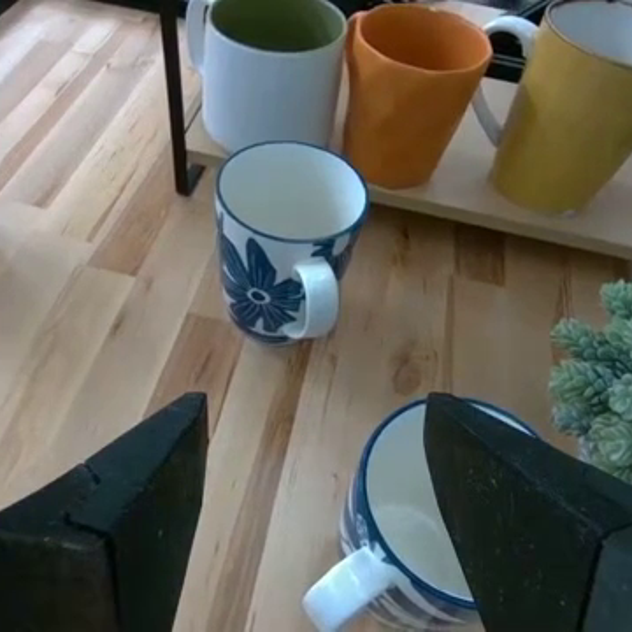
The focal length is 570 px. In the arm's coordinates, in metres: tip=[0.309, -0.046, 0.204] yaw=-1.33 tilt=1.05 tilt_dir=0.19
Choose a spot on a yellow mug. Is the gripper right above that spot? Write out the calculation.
Yellow mug: at (590, 97)
Where the gripper would land: below the picture
Offset right in the picture ≈ 0.182 m
Offset up in the picture ≈ 0.256 m
Picture right, in the arm's axes = (cos(yaw), sin(yaw)) = (cos(-1.33), sin(-1.33)) = (0.238, -0.971)
Picture up, in the arm's axes = (-sin(yaw), cos(yaw)) = (0.971, 0.238)
Move = offset right × picture right + offset up × picture up = 0.182 × (0.238, -0.971) + 0.256 × (0.971, 0.238) = (0.292, -0.116) m
Goal = tip + move = (0.309, -0.046) + (0.292, -0.116) = (0.601, -0.162) m
Length of the move = √(0.292² + (-0.116)²) = 0.314 m
Lined up (within 0.02 m)? 0.314 ≥ 0.02, so no
